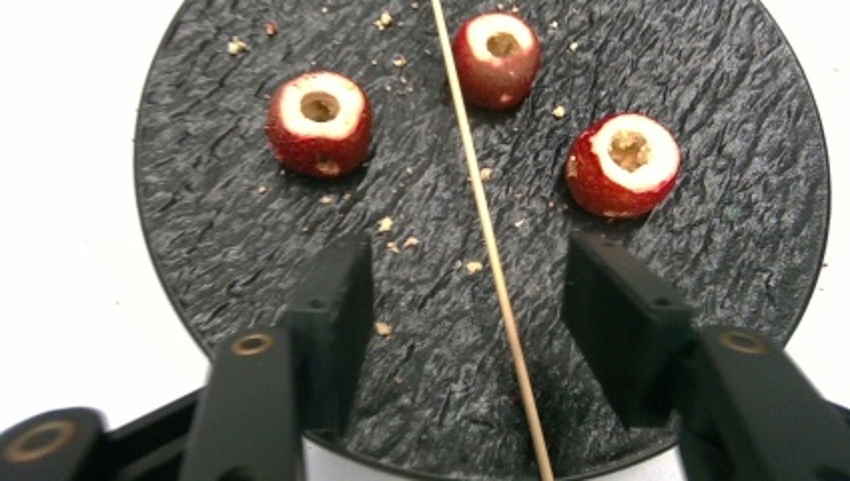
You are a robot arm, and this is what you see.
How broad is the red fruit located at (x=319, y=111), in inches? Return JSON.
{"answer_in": 1.1}
